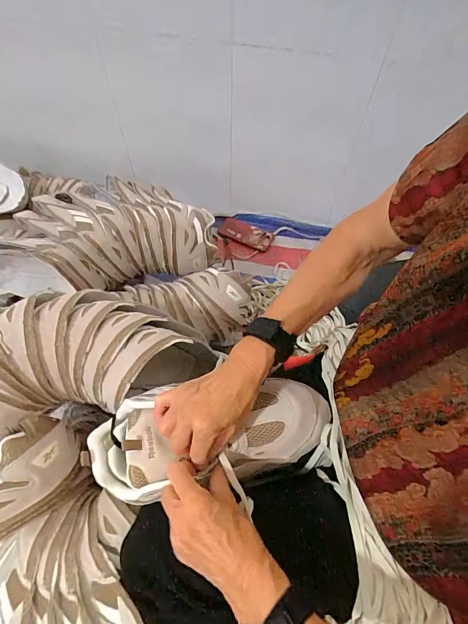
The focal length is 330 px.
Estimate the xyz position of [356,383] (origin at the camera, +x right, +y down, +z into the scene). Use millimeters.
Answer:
(130, 76, 349)

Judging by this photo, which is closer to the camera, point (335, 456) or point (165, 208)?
point (335, 456)

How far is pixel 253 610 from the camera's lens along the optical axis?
254mm

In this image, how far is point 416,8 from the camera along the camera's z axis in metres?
0.55

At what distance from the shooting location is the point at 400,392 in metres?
0.29

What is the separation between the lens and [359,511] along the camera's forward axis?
34.4 cm

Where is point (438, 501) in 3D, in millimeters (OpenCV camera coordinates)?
(156, 145, 251)

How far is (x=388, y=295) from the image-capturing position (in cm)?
29.0

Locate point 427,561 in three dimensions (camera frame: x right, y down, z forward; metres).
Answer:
(0.150, 0.194, 0.255)

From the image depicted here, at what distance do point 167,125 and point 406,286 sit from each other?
0.94 m

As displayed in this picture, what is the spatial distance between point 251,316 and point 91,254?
1.272 feet

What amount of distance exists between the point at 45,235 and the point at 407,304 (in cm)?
63.5

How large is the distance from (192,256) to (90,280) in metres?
0.21

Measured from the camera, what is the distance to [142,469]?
0.34 meters

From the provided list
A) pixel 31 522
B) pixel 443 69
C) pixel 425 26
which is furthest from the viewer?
pixel 443 69

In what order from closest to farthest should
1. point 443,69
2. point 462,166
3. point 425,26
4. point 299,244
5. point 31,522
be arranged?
point 462,166 → point 31,522 → point 425,26 → point 443,69 → point 299,244

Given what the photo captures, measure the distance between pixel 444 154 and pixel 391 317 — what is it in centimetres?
13.3

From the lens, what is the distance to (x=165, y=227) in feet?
2.05

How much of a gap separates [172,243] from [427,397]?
1.647ft

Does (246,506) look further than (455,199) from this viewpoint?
Yes

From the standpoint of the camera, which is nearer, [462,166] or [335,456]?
[462,166]

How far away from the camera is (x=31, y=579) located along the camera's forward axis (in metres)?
0.36

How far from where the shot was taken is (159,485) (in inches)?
13.30
